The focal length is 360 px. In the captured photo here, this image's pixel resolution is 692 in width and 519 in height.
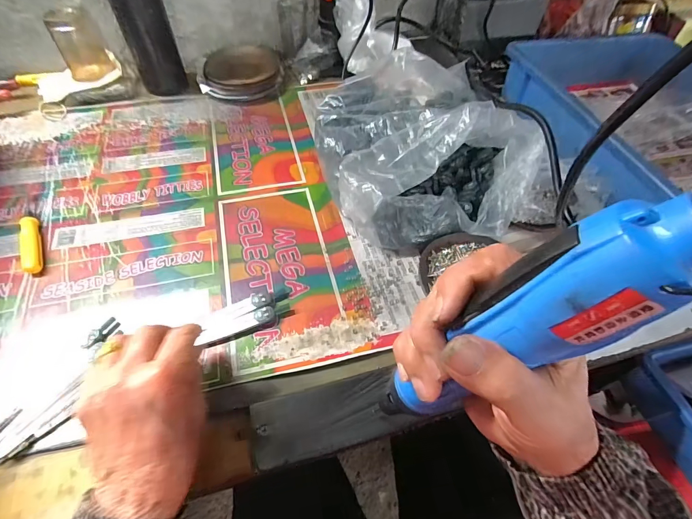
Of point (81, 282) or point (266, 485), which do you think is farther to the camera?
point (266, 485)

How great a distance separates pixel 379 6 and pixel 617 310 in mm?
692

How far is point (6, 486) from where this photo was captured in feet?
0.830

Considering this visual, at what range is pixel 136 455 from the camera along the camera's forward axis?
0.205 meters

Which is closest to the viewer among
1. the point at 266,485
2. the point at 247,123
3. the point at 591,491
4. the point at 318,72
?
the point at 591,491

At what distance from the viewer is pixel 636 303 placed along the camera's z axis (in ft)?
0.335

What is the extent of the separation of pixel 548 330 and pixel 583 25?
739 millimetres

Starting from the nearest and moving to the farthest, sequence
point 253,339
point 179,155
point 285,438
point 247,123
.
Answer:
point 285,438 → point 253,339 → point 179,155 → point 247,123

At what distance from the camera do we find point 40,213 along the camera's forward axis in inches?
15.63

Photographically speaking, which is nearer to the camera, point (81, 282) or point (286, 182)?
point (81, 282)

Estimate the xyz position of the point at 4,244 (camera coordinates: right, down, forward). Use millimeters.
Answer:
(-361, -16, 377)

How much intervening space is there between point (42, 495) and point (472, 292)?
32.4 cm

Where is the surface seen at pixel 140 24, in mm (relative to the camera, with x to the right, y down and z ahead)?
(-279, -319, 484)

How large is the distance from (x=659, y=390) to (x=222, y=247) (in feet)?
1.738

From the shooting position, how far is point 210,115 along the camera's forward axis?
1.736 feet

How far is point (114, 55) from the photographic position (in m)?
0.556

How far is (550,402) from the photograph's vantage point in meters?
0.142

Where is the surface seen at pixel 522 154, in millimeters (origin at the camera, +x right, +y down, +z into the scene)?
(193, -115, 389)

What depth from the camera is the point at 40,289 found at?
1.140 feet

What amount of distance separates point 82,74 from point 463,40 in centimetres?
60.9

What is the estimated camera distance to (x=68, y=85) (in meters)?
0.538

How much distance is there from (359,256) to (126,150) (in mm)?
346
